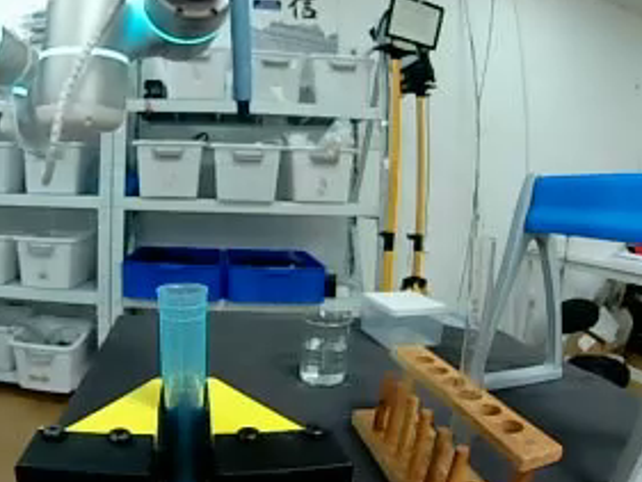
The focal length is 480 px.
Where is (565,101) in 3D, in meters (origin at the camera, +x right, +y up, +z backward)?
(1.805, 0.915, -3.032)

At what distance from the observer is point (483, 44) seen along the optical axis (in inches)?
110.80

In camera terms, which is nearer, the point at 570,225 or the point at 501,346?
the point at 570,225

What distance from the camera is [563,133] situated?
303.6 cm

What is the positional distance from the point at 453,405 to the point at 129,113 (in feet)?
6.19

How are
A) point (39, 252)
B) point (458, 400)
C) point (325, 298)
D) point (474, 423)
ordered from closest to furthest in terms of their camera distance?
point (474, 423) < point (458, 400) < point (39, 252) < point (325, 298)

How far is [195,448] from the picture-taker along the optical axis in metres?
0.11

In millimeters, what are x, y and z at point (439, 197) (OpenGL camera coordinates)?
(706, 241, -2773)

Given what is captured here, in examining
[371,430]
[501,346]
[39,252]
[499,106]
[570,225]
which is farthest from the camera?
[499,106]

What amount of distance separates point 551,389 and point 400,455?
0.31 meters

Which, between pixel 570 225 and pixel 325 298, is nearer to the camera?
pixel 570 225

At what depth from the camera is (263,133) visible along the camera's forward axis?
2.40 meters

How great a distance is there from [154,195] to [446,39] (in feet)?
6.61

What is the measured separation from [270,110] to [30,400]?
169.4 cm

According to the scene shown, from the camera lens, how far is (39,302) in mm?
2078

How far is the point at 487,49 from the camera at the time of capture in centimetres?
282.5

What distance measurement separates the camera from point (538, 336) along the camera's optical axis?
117.67 inches

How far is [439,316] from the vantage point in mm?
768

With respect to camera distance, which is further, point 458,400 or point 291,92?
point 291,92

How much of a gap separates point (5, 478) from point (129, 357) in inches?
45.81

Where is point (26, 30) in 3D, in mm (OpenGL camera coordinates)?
(-1271, 953, -1709)

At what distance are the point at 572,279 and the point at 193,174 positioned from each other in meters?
2.56

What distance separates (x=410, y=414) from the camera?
15.13 inches
